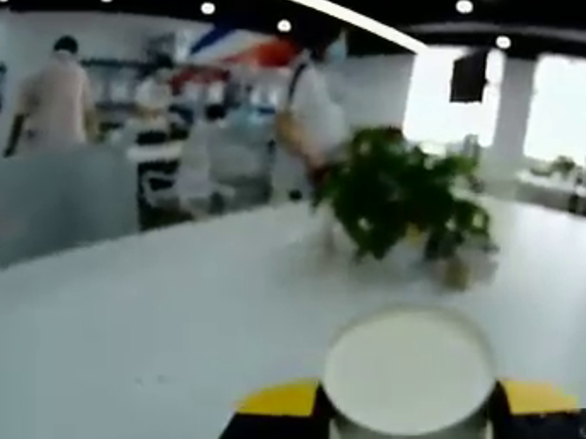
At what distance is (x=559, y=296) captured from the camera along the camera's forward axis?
64.7 cm

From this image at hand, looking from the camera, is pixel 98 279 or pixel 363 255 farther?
pixel 363 255

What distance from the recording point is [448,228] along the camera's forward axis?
73.5cm

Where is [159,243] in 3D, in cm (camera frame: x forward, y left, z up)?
(92.4, 36.0, -5.9)

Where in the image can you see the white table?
[93,371]

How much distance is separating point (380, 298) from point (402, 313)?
59.3 centimetres

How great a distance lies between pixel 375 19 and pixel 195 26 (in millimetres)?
2580

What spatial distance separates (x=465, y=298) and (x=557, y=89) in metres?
4.747

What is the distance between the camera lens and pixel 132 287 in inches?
26.87

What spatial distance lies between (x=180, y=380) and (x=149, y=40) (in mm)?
4981

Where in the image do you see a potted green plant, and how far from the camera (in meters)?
(402, 200), 0.663 meters

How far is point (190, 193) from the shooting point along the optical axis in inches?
89.63

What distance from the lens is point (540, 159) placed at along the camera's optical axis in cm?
399.4

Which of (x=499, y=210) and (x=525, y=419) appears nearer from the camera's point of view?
(x=525, y=419)

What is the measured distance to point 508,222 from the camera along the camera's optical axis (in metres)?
1.250

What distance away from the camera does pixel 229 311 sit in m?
0.622

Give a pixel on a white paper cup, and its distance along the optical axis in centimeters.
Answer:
[410,371], 9.3 centimeters

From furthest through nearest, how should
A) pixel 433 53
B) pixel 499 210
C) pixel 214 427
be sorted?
pixel 433 53 > pixel 499 210 > pixel 214 427

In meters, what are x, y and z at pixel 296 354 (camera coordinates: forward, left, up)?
(0.510, 0.002, -0.195)

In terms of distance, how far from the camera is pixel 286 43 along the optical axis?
18.209ft
